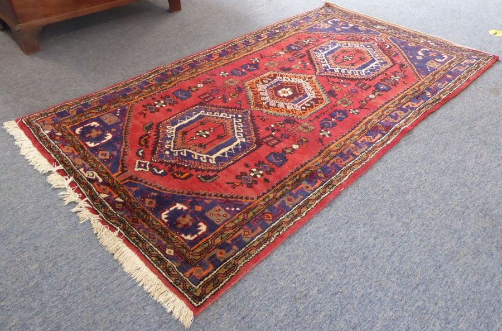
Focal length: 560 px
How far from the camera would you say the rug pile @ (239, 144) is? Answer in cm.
220.8 centimetres
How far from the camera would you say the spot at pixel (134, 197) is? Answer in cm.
197.6 centimetres
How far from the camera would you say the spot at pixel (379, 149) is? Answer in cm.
221.4 centimetres
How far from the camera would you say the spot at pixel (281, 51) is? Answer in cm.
283.4 centimetres
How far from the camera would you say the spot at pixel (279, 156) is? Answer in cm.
216.1 centimetres
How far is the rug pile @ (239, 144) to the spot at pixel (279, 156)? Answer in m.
0.172 metres
